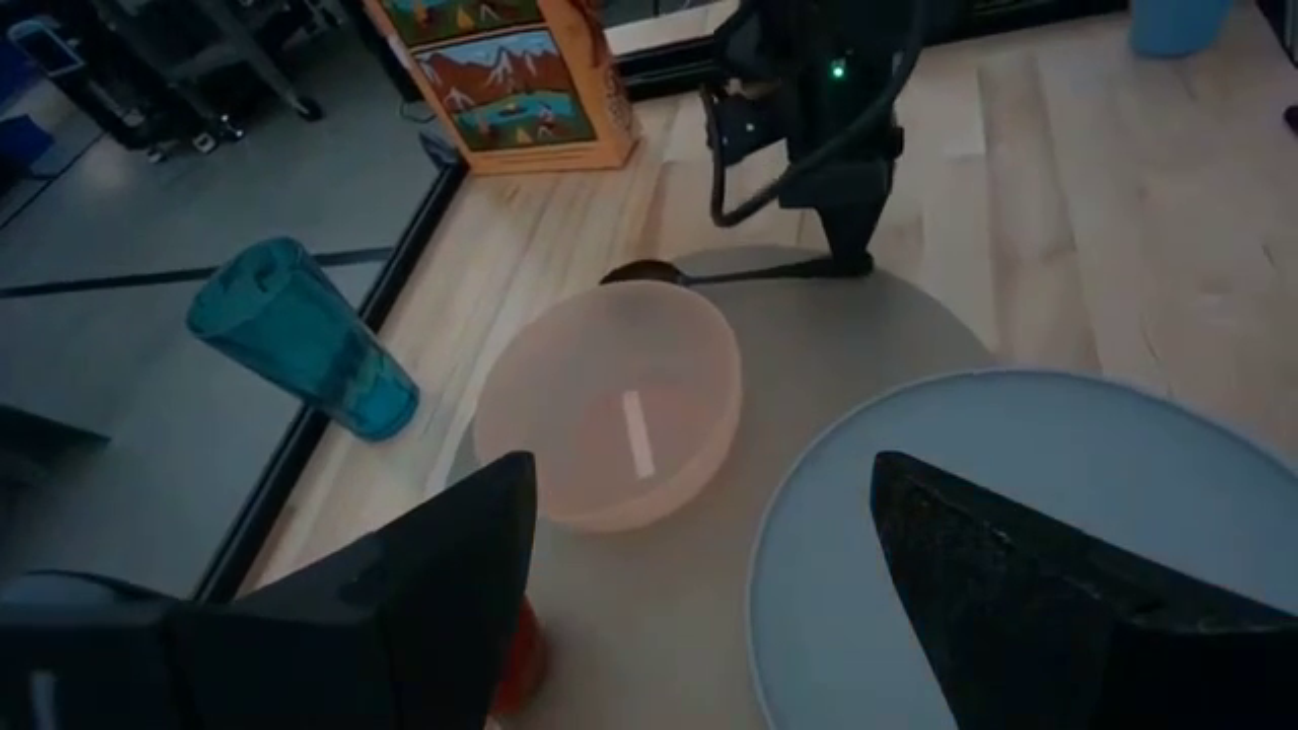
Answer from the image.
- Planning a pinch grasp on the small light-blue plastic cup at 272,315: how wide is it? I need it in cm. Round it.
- Roughly 8 centimeters.
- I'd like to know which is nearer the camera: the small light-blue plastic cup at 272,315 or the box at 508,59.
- The small light-blue plastic cup.
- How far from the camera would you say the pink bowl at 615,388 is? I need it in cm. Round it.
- Roughly 48 centimeters.
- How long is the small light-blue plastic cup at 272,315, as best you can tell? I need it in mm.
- Roughly 169 millimeters.
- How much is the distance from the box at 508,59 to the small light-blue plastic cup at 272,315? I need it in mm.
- Roughly 329 millimeters.
